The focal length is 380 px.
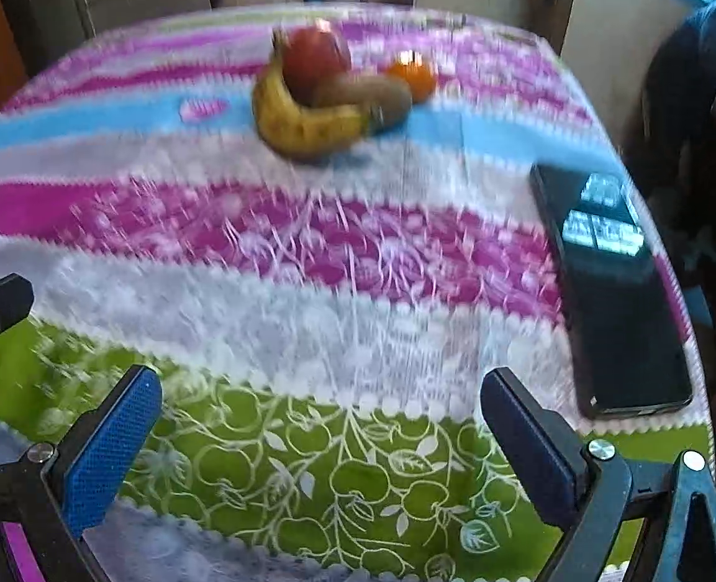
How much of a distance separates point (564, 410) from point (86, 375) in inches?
9.27

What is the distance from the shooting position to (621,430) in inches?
5.80

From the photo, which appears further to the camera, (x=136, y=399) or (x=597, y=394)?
(x=597, y=394)

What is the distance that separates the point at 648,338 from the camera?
16.9cm

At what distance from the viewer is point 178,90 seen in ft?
1.014

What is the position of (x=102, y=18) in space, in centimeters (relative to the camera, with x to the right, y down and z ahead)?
(-67.1, -71.9, 64.7)

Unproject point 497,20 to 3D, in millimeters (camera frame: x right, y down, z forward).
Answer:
(676, -1208, 1331)

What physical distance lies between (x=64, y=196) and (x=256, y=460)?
24.7 cm

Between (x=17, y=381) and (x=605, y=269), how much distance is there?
0.345 meters

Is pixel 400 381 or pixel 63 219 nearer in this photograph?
pixel 400 381

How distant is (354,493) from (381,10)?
59.2cm

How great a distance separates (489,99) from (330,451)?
31.9cm

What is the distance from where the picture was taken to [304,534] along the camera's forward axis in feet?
0.421

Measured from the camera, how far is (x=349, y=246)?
0.208 m

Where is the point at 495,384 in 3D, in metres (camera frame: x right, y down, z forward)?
(0.044, 0.030, 0.115)

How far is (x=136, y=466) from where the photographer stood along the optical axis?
0.135 metres

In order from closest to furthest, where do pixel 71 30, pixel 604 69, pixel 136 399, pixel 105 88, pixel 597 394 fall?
pixel 136 399 → pixel 597 394 → pixel 105 88 → pixel 71 30 → pixel 604 69

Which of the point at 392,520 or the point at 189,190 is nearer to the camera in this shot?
the point at 392,520

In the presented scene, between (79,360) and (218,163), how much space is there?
0.163 meters

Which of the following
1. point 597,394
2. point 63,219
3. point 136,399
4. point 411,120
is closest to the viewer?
point 136,399

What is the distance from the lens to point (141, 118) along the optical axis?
0.283 meters

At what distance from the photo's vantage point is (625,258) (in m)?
0.199

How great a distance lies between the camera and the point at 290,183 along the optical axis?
234mm
